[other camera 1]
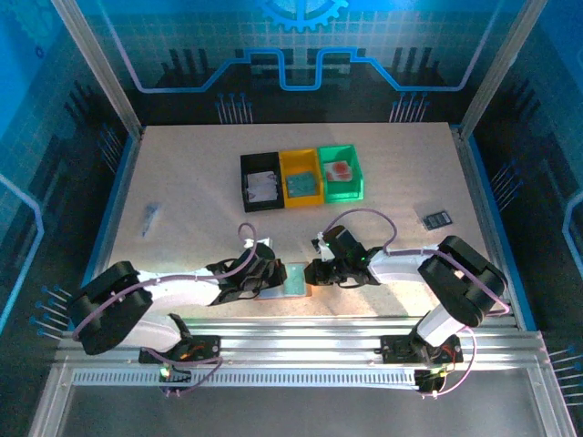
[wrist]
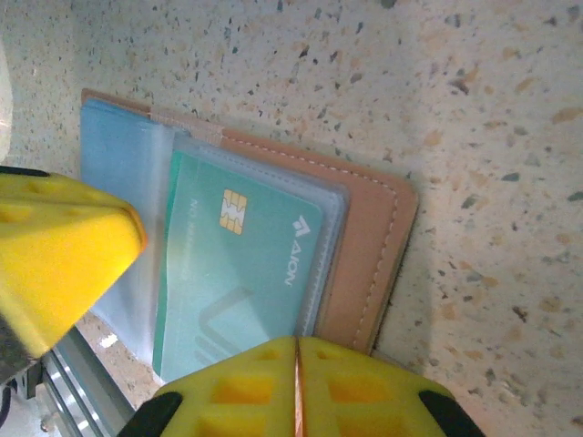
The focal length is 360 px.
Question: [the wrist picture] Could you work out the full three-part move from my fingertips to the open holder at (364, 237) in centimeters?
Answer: The move that takes the tool tip to the open holder at (364, 237), in its own frame, is 1.5 cm right, 3.4 cm up and 0.3 cm forward.

